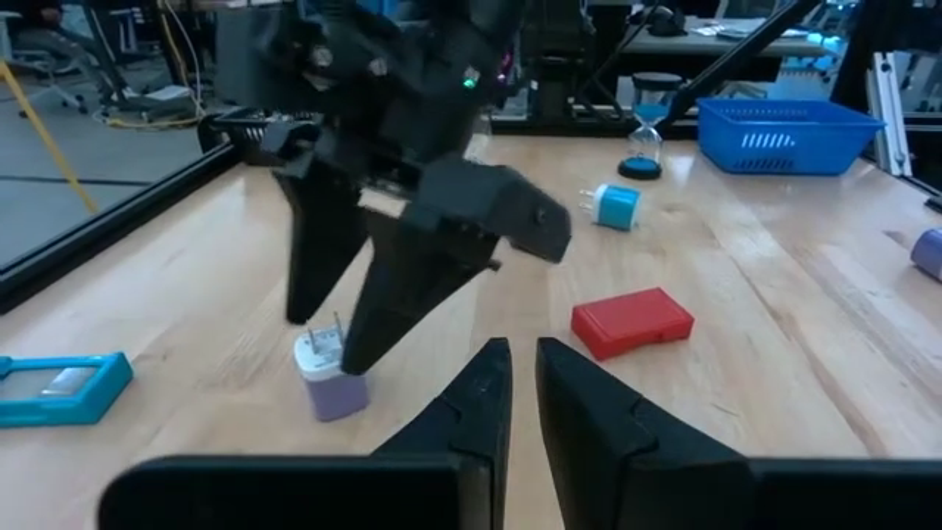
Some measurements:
Suppose a depth-based mist overlay is applied to the picture. Which of the red block at 623,323 or the sand timer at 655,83 would be hidden less by the mist?
The red block
With two side-by-side cameras at this spot, which would have the smaller pixel offset between views: the red block at 623,323 or the sand timer?
The sand timer
